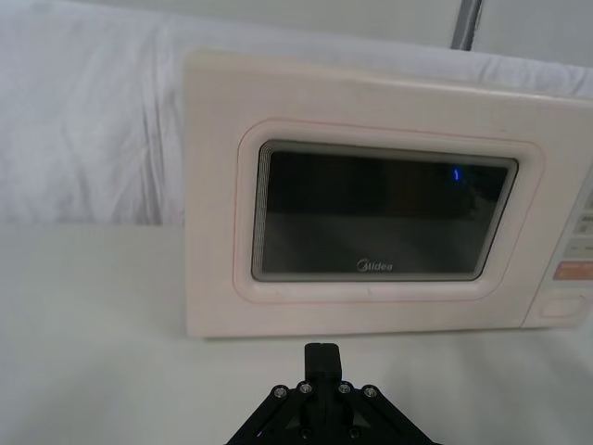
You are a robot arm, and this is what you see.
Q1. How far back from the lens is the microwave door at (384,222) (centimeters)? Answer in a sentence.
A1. The microwave door at (384,222) has a depth from the camera of 32.5 centimeters.

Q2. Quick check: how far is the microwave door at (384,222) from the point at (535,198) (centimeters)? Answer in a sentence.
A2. A straight line from the microwave door at (384,222) to the point at (535,198) would be 14.1 centimeters long.

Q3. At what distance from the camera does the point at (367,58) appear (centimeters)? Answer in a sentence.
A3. In this image, the depth of the point at (367,58) is roughly 58.1 centimeters.

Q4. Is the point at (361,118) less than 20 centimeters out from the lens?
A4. No.

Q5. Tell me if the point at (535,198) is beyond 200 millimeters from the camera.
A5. Yes.

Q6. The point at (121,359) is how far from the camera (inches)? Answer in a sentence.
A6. The distance from the camera to the point at (121,359) is 13.0 inches.

